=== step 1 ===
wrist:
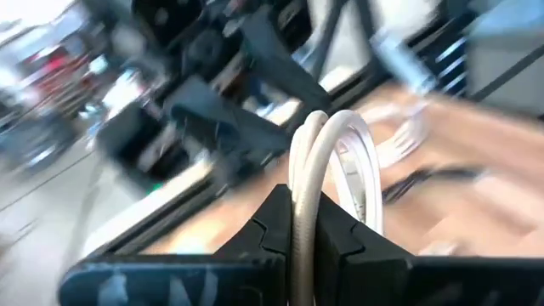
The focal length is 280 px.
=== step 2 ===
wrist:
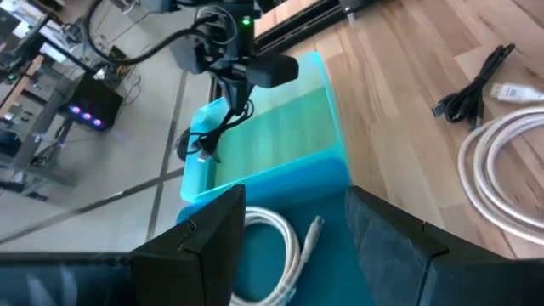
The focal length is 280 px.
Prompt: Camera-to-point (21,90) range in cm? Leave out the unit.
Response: 285.3

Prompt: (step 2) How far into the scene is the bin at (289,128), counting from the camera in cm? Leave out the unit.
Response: 46.8

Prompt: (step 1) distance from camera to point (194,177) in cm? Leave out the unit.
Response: 65.6

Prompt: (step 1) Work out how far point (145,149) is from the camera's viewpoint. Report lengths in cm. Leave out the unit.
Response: 17.5

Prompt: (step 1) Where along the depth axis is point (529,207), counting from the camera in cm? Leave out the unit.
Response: 30.1

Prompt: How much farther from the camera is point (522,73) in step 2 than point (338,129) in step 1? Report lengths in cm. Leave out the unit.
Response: 21.4

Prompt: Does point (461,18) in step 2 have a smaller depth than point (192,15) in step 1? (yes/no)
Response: no

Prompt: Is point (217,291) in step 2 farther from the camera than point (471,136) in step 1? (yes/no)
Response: no

